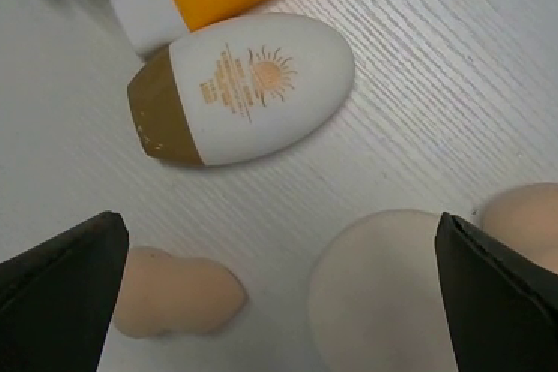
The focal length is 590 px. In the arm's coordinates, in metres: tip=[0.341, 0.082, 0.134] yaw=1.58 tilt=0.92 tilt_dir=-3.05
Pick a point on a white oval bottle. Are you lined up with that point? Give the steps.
White oval bottle: at (236, 90)
Spot straight below the gripper: (317, 208)
Offset right in the image ≈ -0.034 m
Offset up in the image ≈ 0.050 m
Image right, in the arm's axes = (cos(yaw), sin(yaw)) = (cos(1.58), sin(1.58)) = (-0.009, 1.000)
Image up, in the arm's axes = (-sin(yaw), cos(yaw)) = (-1.000, -0.009)
Move = offset right × image right + offset up × image up = -0.034 × (-0.009, 1.000) + 0.050 × (-1.000, -0.009) = (-0.050, -0.034) m
New position = tip + move = (0.341, 0.082) + (-0.050, -0.034) = (0.291, 0.048) m
Length of the move = √((-0.050)² + (-0.034)²) = 0.060 m
Lined up (within 0.02 m)? 0.060 ≥ 0.02, so no
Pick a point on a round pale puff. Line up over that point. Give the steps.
Round pale puff: at (375, 311)
Spot straight below the gripper: (317, 208)
Offset right in the image ≈ 0.027 m
Offset up in the image ≈ -0.046 m
Image right, in the arm's axes = (cos(yaw), sin(yaw)) = (cos(1.58), sin(1.58)) = (-0.009, 1.000)
Image up, in the arm's axes = (-sin(yaw), cos(yaw)) = (-1.000, -0.009)
Move = offset right × image right + offset up × image up = 0.027 × (-0.009, 1.000) + (-0.046) × (-1.000, -0.009) = (0.046, 0.027) m
New position = tip + move = (0.341, 0.082) + (0.046, 0.027) = (0.387, 0.109) m
Length of the move = √(0.046² + 0.027²) = 0.053 m
Lined up already (within 0.02 m)? 0.053 ≥ 0.02, so no
